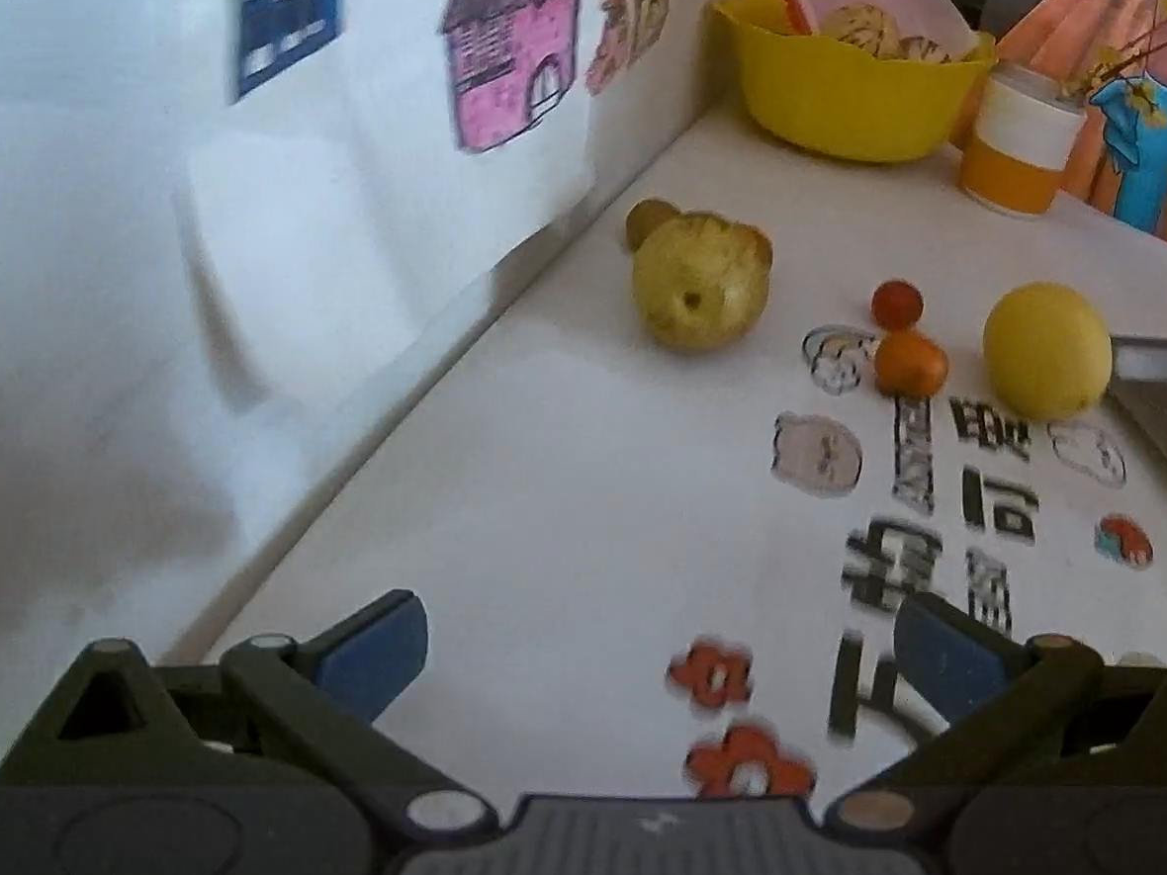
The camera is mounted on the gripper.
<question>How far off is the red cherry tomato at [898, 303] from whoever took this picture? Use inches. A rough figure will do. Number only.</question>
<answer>13</answer>
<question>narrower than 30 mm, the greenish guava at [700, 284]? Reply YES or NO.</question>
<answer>NO.</answer>
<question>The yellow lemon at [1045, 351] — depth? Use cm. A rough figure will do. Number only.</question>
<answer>26</answer>
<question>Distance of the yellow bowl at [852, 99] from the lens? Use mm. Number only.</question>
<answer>441</answer>
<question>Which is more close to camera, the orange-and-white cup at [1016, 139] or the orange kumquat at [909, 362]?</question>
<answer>orange kumquat</answer>
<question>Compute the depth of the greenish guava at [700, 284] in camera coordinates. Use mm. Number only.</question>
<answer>253</answer>
